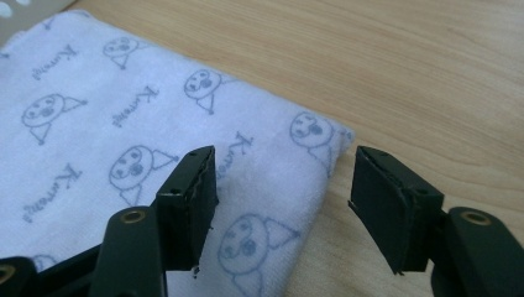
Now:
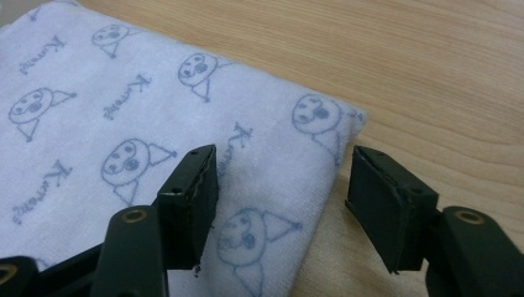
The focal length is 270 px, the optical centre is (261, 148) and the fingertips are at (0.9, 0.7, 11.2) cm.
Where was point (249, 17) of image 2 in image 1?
[250, 36]
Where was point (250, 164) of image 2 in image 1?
[250, 169]
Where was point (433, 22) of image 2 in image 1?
[417, 51]
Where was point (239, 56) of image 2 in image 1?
[239, 72]
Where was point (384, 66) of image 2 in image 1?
[372, 88]
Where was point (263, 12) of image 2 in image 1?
[263, 32]
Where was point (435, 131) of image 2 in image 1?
[415, 151]
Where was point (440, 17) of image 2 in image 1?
[424, 46]
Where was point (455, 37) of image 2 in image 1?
[436, 66]
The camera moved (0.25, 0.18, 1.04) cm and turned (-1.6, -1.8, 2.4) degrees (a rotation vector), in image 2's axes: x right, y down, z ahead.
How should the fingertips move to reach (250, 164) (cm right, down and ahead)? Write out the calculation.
Match in image 1: (250, 169)
Lens distortion: small
With the camera's turn undone = (250, 169) rotated by (1.6, 1.8, -2.4) degrees = (259, 162)
Disparity in x = 259 − 250 = 9 px, too small to triangulate
Estimated depth ≈ 9.6 cm
Right of the camera = (x − centre x) × depth ÷ focal length = (250 − 261) × 9.6 ÷ 270 = -0.4 cm
Down from the camera = (y − centre y) × depth ÷ focal length = (164 − 148) × 9.6 ÷ 270 = 0.6 cm
From the fingertips = (right, down, depth) − fingertips = (-0.4, 0.6, 9.6) − (0.9, 0.7, 11.2) = (-1.3, -0.1, -1.6) cm
Is that point where the fingertips would close? yes
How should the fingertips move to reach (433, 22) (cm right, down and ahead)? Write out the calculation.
Match in image 1: (417, 51)
Lens distortion: small, but the parallax is too slight for a reliable depth
Estimated depth ≈ 15.2 cm
Right of the camera = (x − centre x) × depth ÷ focal length = (433 − 261) × 15.2 ÷ 270 = 9.7 cm
Down from the camera = (y − centre y) × depth ÷ focal length = (22 − 148) × 15.2 ÷ 270 = -7.1 cm
From the fingertips = (right, down, depth) − fingertips = (9.7, -7.1, 15.2) − (0.9, 0.7, 11.2) = (8.8, -7.8, 4.0) cm
Is that point where the fingertips would close? no
